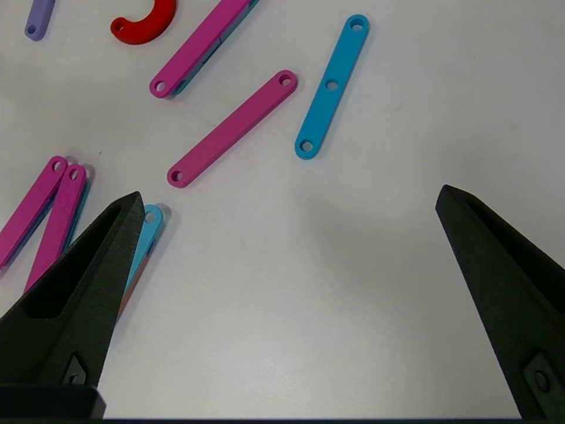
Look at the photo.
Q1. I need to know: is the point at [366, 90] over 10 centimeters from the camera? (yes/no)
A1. Yes

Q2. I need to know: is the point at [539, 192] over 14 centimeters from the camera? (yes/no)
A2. Yes

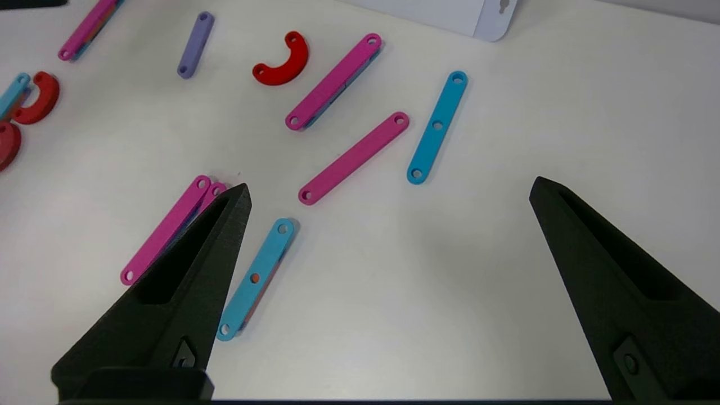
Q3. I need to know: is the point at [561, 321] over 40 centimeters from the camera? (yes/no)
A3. No

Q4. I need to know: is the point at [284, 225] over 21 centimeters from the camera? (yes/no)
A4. Yes

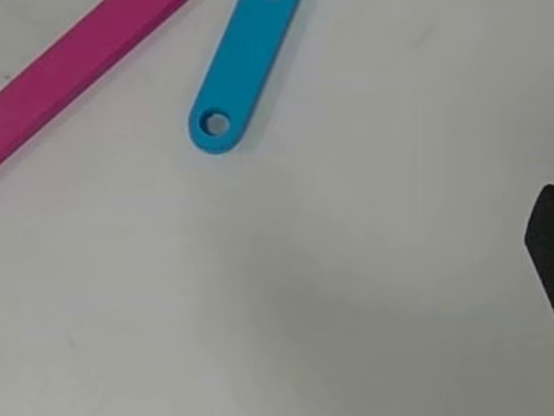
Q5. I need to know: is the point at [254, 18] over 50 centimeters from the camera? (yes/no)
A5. No

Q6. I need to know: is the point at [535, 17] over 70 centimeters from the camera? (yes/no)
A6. No

